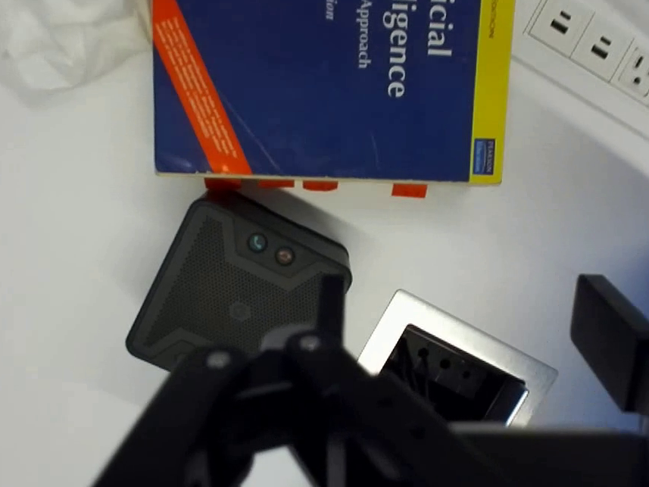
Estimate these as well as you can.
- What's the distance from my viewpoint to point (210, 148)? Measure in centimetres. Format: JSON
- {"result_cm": 38.8}
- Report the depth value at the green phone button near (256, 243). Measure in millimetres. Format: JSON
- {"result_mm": 383}
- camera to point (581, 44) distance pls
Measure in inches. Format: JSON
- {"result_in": 16.7}
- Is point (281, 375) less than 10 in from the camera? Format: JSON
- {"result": true}
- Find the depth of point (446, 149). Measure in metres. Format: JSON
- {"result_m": 0.392}
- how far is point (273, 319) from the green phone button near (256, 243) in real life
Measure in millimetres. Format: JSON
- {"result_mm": 55}
